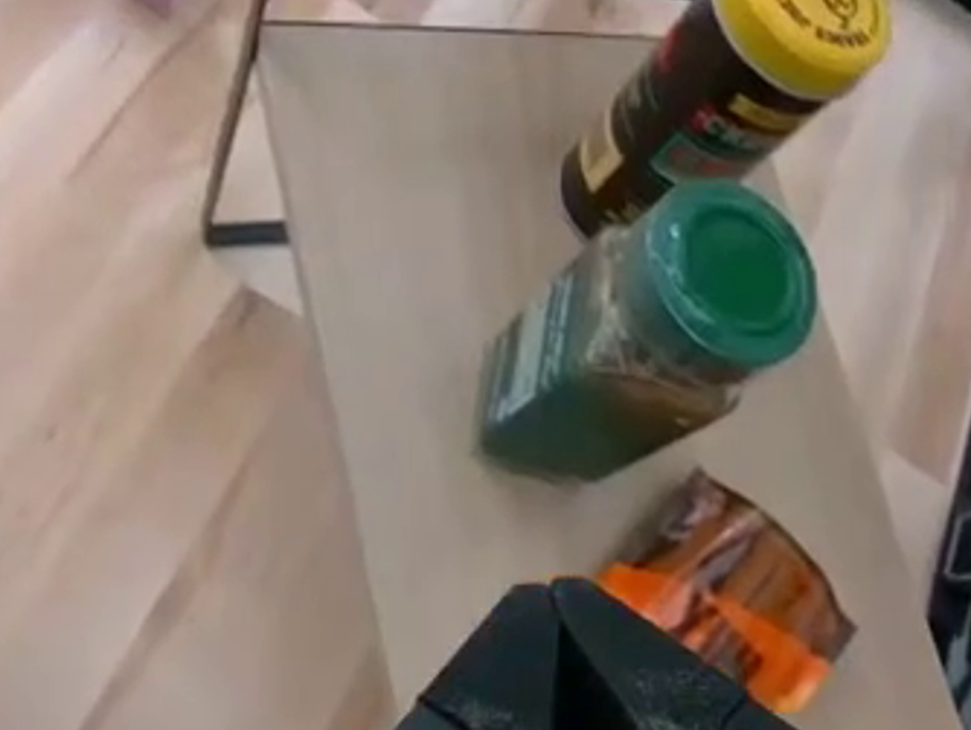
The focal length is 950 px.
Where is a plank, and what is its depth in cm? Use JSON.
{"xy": [420, 303], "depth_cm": 29.9}
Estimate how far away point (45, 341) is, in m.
0.401
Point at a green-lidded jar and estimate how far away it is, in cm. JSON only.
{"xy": [664, 333], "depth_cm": 22.5}
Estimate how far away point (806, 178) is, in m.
0.585
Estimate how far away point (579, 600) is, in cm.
9.6
